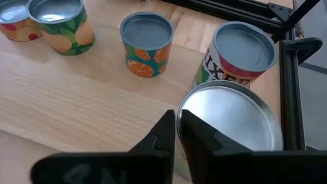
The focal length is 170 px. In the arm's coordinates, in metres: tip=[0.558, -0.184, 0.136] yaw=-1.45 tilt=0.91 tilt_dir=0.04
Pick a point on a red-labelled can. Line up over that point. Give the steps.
Red-labelled can: pixel (240, 51)
Where the gripper would land: (164, 151)
Error right in the image ≈ 0.068 m
Error up in the image ≈ 0.081 m
Image right, in the arm's axes = (cos(yaw), sin(yaw)) = (cos(-1.45), sin(-1.45)) = (0.121, -0.993)
Image up, in the arm's axes = (-sin(yaw), cos(yaw)) = (0.993, 0.121)
Move = error right × image right + error up × image up = 0.068 × (0.121, -0.993) + 0.081 × (0.993, 0.121) = (0.089, -0.058) m
Target = tip + move = (0.558, -0.184) + (0.089, -0.058) = (0.647, -0.242) m
Length of the move = √(0.089² + (-0.058)²) = 0.106 m
Lined up before moving (within 0.02 m)? 0.106 ≥ 0.02, so no
